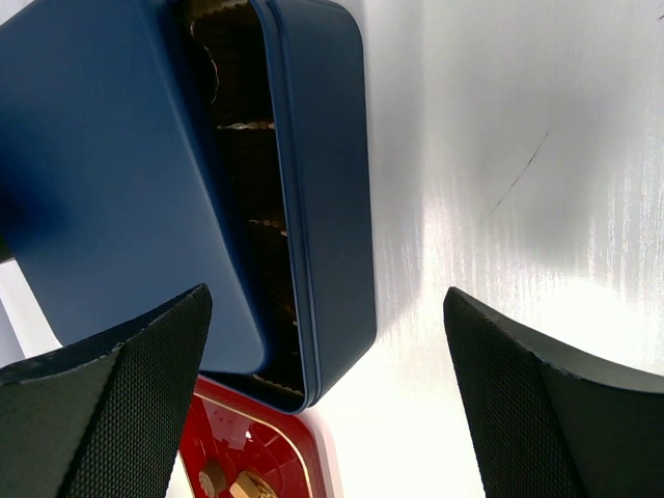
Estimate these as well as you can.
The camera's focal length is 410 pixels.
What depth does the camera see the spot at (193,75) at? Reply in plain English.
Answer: From the viewpoint of this photo, the spot at (193,75) is 6.1 in away.
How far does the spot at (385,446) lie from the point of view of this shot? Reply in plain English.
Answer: As far as I can tell, the spot at (385,446) is 9.8 in from the camera.
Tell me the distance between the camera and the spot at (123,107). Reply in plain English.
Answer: Relative to the camera, the spot at (123,107) sits at a depth of 6.3 in.
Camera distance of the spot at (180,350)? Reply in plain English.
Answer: Looking through the camera, the spot at (180,350) is about 4.7 in away.
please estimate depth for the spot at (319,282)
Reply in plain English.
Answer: The range from the camera to the spot at (319,282) is 6.6 in.
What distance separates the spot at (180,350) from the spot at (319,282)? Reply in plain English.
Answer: The spot at (319,282) lies at a distance from the spot at (180,350) of about 2.5 in.
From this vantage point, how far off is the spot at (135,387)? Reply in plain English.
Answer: The range from the camera to the spot at (135,387) is 3.6 in.
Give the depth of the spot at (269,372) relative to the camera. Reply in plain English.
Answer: The spot at (269,372) lies at roughly 7.9 in from the camera.
